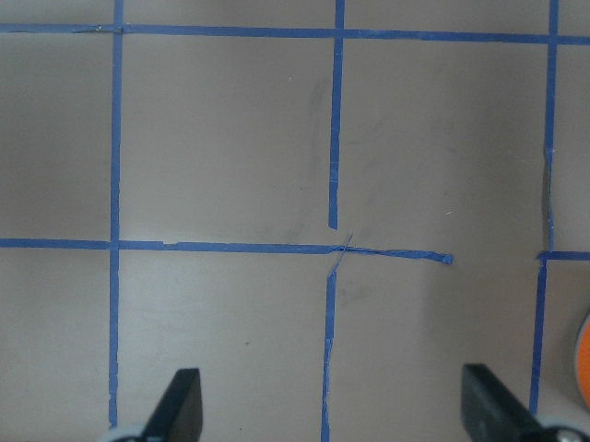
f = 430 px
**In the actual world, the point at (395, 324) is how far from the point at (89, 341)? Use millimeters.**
347

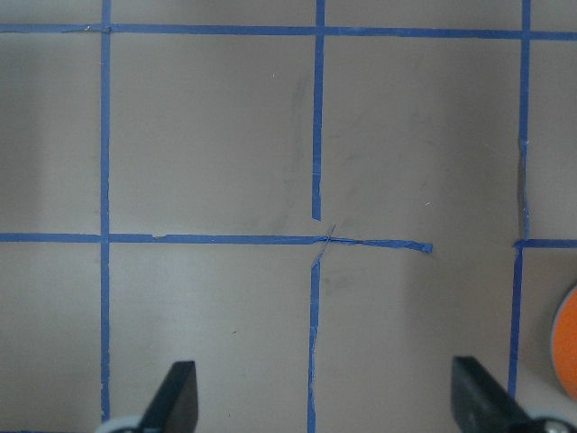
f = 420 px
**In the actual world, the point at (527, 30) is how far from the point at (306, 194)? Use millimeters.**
314

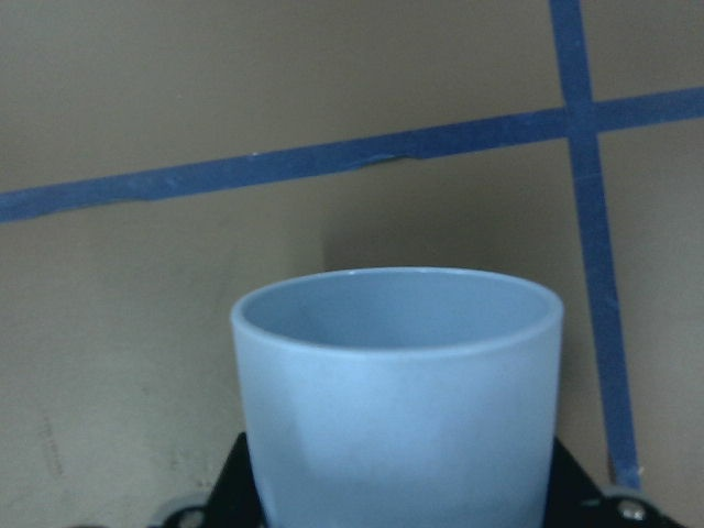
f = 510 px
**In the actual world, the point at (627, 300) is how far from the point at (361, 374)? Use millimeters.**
112

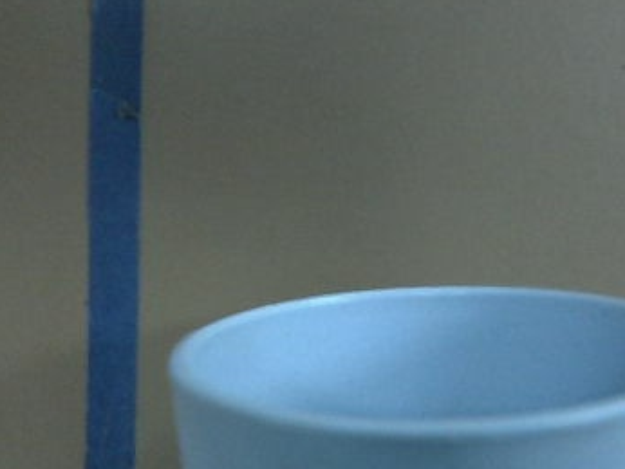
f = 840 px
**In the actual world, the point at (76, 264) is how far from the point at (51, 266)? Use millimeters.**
5

